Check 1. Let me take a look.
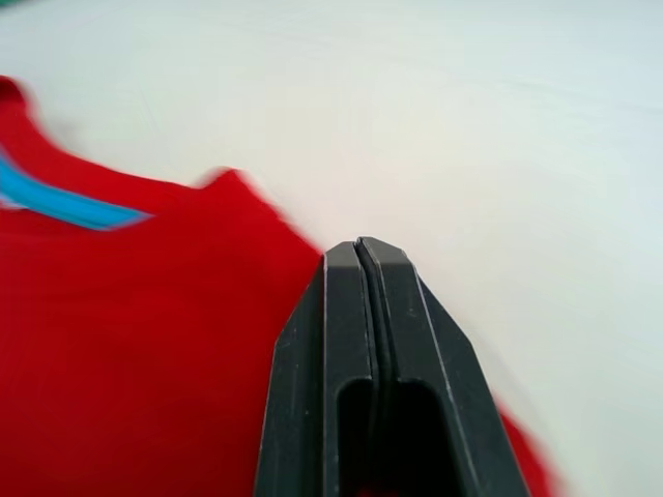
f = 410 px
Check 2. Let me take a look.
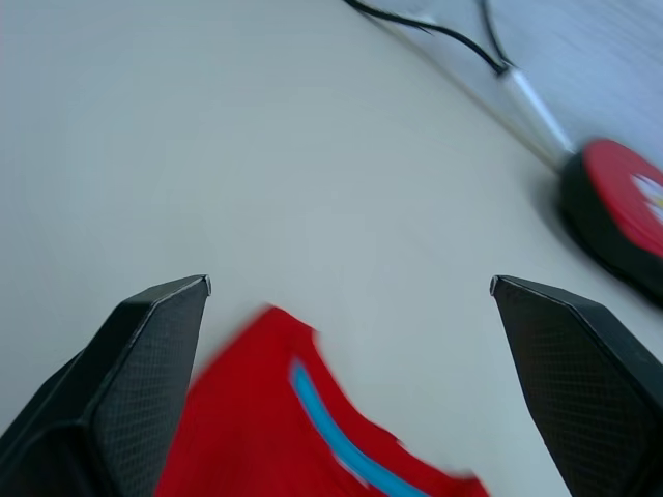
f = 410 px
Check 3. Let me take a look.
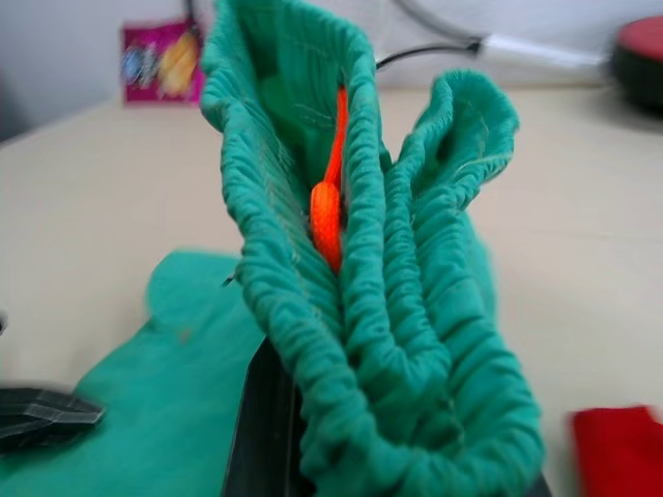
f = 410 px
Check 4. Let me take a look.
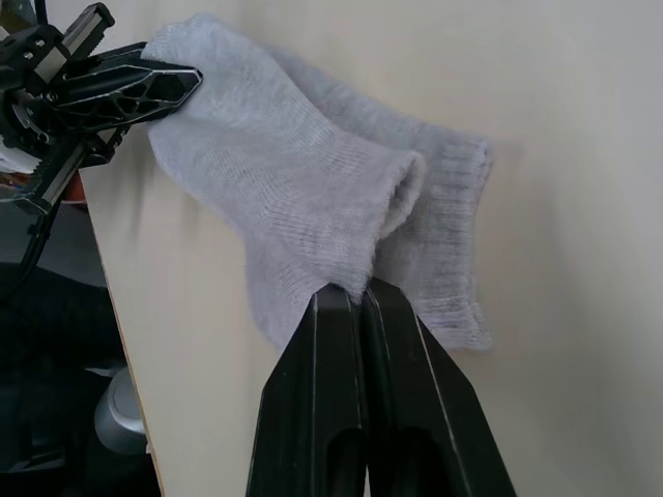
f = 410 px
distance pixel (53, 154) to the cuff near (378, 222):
17 centimetres
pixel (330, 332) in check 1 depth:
6 centimetres
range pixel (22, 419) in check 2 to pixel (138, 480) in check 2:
2 centimetres
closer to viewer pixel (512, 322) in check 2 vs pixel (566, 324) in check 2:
Pixel (566, 324) in check 2
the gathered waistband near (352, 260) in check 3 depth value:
6 centimetres
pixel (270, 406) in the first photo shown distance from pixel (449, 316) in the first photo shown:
3 centimetres
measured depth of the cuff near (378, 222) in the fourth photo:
10 centimetres
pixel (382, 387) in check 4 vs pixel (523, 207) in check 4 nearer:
Pixel (382, 387) in check 4
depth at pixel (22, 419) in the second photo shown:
6 centimetres
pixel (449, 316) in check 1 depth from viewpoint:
7 centimetres
